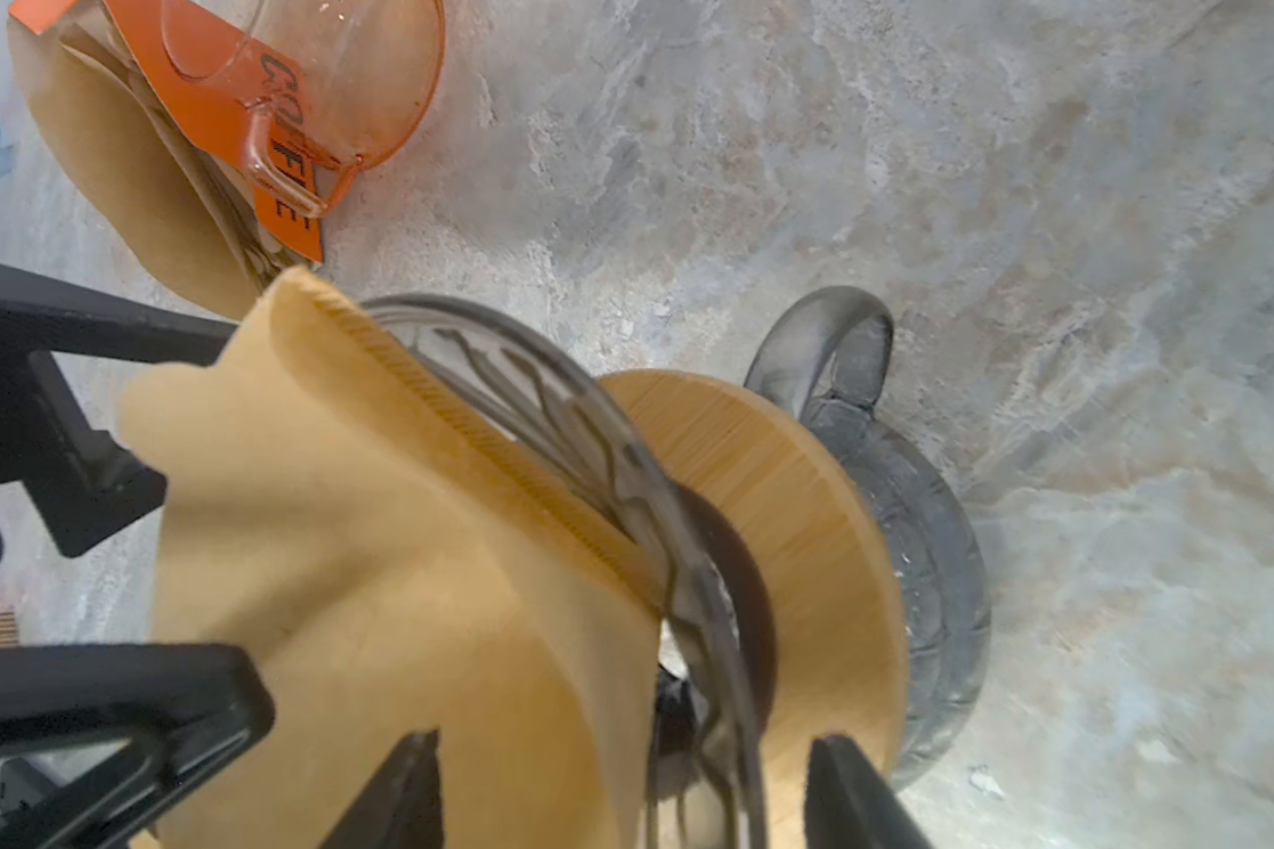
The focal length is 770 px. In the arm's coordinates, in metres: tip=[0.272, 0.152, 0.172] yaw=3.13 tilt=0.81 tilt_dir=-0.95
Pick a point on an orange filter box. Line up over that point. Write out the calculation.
Orange filter box: at (143, 11)
Going straight down, the gripper lands at: (768, 679)
Offset right in the picture: about -0.278 m
Offset up in the picture: about 0.217 m
Picture right, in the arm's axes = (cos(yaw), sin(yaw)) = (cos(3.13), sin(3.13)) = (-1.000, 0.012)
Picture up, in the arm's axes = (-sin(yaw), cos(yaw)) = (-0.012, -1.000)
Move = offset right * picture right + offset up * picture up = -0.278 * (-1.000, 0.012) + 0.217 * (-0.012, -1.000) = (0.275, -0.220) m
Goal = tip + move = (0.272, 0.152) + (0.275, -0.220) = (0.547, -0.068) m
Length of the move = sqrt(0.275^2 + (-0.220)^2) = 0.352 m
Lined up to begin with (within 0.02 m)? 0.352 >= 0.02, so no
